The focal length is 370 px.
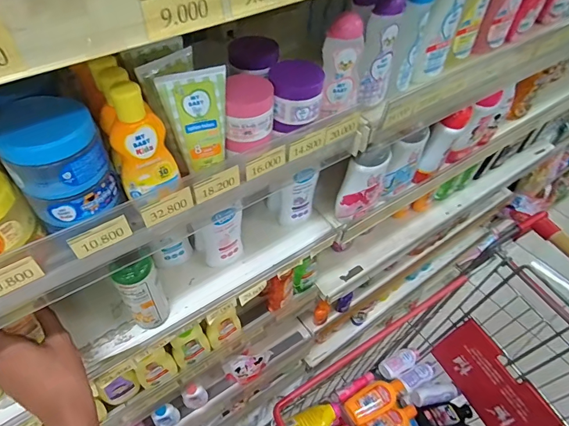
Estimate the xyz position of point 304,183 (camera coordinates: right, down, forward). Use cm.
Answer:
(2.8, -4.4, 57.1)

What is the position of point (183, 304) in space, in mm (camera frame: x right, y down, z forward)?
(-148, 134, 524)

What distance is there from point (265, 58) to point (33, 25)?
28.1 centimetres

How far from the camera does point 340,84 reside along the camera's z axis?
1.365 ft

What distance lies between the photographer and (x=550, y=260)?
812 millimetres

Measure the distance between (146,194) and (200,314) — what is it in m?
0.263

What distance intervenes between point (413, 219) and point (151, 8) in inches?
34.24

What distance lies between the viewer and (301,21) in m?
0.592

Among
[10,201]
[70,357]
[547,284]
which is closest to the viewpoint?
[10,201]

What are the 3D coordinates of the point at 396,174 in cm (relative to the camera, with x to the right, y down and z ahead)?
(18.6, -6.4, 64.1)

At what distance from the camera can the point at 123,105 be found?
11.00 inches

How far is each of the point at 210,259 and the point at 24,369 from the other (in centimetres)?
26.5

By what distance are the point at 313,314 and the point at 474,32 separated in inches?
28.10

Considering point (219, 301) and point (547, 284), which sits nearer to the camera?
point (219, 301)

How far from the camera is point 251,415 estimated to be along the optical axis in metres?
1.213

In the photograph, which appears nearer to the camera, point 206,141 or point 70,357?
point 206,141

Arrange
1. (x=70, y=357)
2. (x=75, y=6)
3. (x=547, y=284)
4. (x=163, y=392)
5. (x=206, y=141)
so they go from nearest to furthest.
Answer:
(x=75, y=6) < (x=206, y=141) < (x=70, y=357) < (x=163, y=392) < (x=547, y=284)

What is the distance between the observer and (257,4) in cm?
25.0

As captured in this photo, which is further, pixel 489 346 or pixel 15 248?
pixel 489 346

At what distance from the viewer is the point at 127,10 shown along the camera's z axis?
0.204 m

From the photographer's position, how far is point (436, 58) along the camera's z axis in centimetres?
53.7

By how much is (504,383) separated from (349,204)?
63.1cm

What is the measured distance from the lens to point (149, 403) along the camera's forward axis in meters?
0.615
